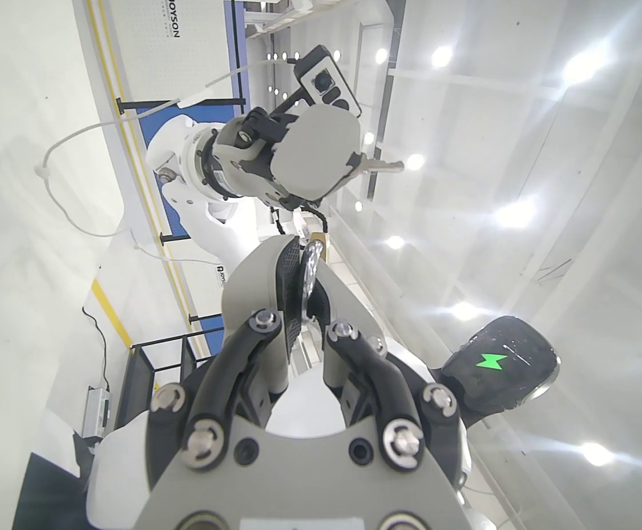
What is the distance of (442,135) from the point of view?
14.054 ft

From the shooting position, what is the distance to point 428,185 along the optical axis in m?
4.631

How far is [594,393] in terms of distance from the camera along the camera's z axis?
2.943m

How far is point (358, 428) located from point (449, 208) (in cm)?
491.1

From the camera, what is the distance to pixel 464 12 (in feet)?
11.480

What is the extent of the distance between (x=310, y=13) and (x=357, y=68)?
1.678m

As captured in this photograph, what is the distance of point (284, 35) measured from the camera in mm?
6265

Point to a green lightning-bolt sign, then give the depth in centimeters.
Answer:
(489, 361), 54.7 centimeters

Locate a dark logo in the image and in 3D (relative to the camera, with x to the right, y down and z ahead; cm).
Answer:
(171, 10), at (-117.2, -200.1, 194.3)

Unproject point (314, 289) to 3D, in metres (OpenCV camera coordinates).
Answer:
(-0.003, 0.010, 0.117)

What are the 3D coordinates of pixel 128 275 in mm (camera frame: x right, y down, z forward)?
(-1657, 92, 2239)

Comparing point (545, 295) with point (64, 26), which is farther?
point (545, 295)

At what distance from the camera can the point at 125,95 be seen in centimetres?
220.6

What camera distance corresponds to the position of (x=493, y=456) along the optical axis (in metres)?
4.103

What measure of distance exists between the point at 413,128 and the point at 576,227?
109.16 inches

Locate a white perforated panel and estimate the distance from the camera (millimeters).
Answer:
(144,47), 2035 millimeters

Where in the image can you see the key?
[383, 167]

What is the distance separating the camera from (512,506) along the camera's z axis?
3.772 meters

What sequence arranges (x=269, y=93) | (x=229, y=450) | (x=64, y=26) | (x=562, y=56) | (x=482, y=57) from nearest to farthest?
1. (x=229, y=450)
2. (x=64, y=26)
3. (x=562, y=56)
4. (x=482, y=57)
5. (x=269, y=93)

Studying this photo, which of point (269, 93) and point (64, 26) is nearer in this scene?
point (64, 26)

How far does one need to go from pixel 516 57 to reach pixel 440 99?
3.432ft
